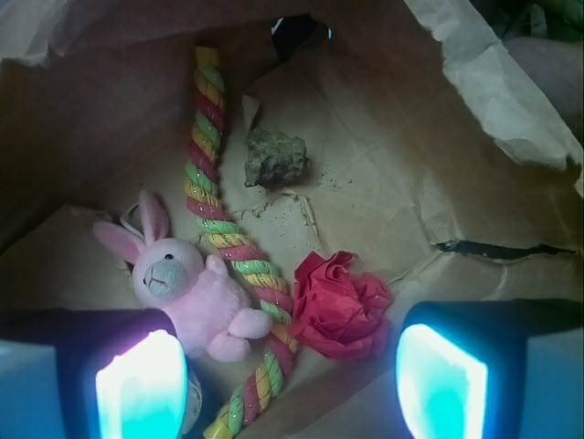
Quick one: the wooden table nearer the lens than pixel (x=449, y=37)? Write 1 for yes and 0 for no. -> Wooden table not visible
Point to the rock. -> (x=274, y=158)
